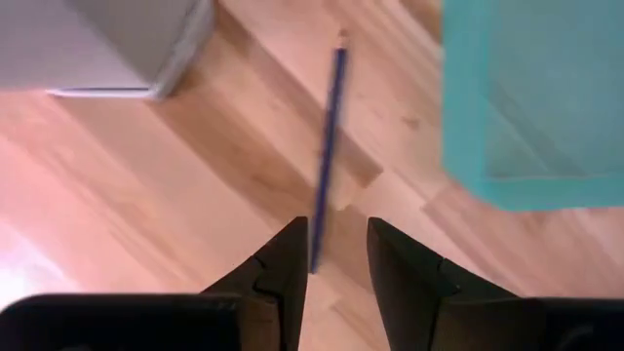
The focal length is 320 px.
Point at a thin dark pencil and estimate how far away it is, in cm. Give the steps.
Location: (341, 57)
Edge pixels: (311, 272), (344, 31)
Size in pixels = √((344 − 311)² + (272 − 31)²) = 243 px
True size ≈ 17.4 cm
Depth = focal length × true size / size in pixels = 320 × 17.4 / 243 = 22.9 cm
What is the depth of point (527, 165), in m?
0.230
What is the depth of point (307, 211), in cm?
23.1
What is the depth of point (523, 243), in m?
0.236
